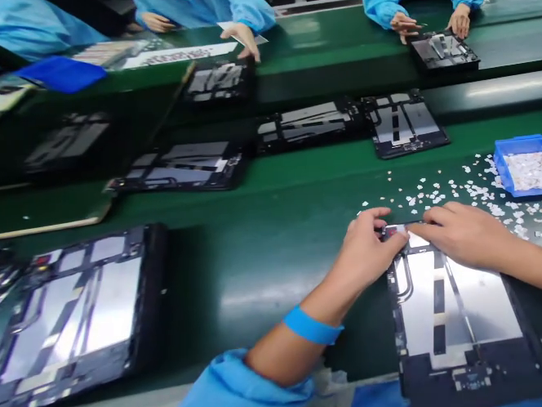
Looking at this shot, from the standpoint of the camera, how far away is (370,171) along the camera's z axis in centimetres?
49.7

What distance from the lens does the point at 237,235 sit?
56.7cm

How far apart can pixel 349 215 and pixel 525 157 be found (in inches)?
14.27

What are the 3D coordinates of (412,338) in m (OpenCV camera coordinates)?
(0.151, 0.215, 0.304)

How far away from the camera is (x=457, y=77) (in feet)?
1.66

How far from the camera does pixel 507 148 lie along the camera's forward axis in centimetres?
34.5

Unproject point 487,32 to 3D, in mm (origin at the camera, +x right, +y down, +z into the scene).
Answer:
(594, -722, 554)

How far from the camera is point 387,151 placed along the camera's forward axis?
19.37 inches

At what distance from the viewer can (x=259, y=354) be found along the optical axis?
323 millimetres

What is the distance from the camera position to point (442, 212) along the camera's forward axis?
11.36 inches

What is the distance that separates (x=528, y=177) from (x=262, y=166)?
1.757 ft

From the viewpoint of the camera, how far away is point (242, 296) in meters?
0.51

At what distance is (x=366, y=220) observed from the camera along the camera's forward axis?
364mm

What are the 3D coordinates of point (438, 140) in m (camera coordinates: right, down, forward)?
(0.293, -0.159, 0.439)
